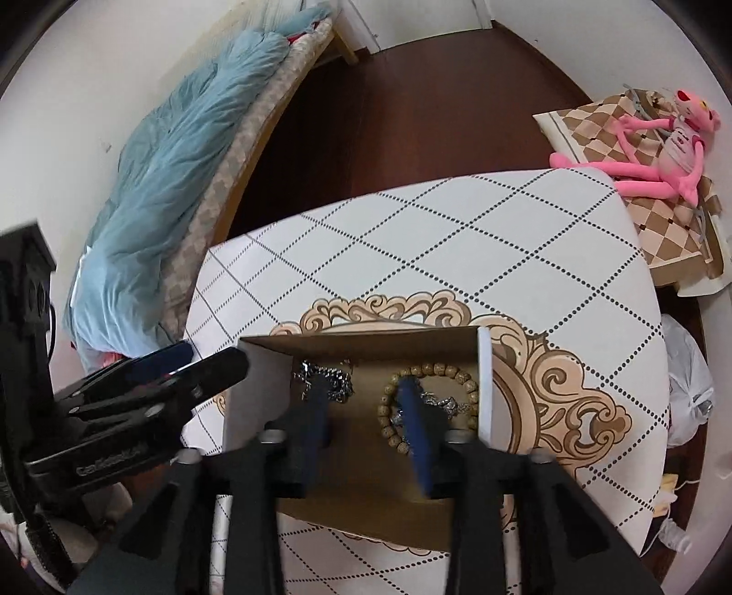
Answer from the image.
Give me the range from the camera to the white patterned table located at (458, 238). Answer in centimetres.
22.9 centimetres

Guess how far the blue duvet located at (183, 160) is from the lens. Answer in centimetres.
46.6 centimetres

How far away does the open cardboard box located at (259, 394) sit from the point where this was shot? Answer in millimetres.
216 millimetres

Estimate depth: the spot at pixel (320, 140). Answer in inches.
46.7 inches

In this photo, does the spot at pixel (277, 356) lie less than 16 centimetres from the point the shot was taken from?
No

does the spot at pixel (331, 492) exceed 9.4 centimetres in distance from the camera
Yes

